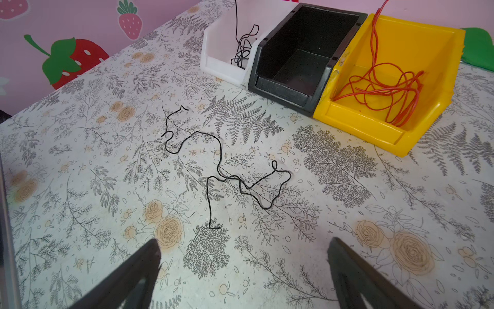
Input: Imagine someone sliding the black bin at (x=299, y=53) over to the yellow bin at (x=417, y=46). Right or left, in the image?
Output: right
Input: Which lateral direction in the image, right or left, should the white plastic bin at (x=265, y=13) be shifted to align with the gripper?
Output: left
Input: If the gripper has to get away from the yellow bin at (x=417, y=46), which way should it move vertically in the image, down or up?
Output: down
